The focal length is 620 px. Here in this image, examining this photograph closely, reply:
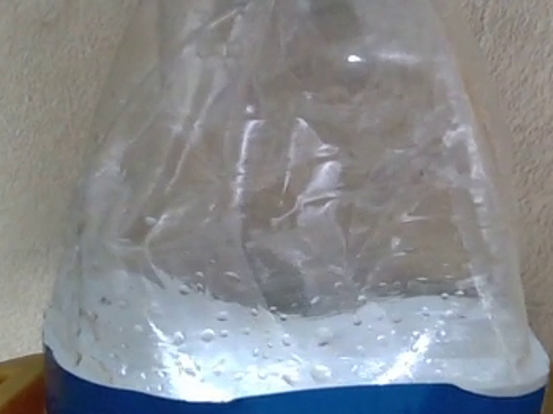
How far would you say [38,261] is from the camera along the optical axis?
0.386 feet

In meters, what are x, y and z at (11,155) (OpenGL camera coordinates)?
(-0.048, 0.009, -0.114)

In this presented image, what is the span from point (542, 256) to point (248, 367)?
2.10 inches

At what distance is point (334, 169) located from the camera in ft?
0.23

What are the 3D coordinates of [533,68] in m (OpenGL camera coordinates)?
(0.038, 0.020, -0.088)

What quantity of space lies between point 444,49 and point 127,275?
49 millimetres

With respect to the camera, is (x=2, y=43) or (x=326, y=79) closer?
(x=326, y=79)

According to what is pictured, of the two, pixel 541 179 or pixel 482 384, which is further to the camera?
pixel 541 179

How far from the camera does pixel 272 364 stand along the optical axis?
0.211 ft

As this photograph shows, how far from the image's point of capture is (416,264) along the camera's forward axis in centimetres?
7.0

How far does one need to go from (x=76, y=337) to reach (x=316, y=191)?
0.100ft

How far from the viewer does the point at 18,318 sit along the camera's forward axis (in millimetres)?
122

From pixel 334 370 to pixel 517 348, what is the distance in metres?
0.02

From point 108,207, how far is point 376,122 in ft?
0.11

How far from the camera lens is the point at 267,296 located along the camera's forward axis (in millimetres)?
68

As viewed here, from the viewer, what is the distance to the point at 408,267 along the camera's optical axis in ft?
0.23

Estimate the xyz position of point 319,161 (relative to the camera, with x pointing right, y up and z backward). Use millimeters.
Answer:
(5, 5, -72)

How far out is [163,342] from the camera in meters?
0.07

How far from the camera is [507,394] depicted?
66 mm

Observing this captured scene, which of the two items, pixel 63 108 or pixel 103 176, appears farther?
pixel 63 108
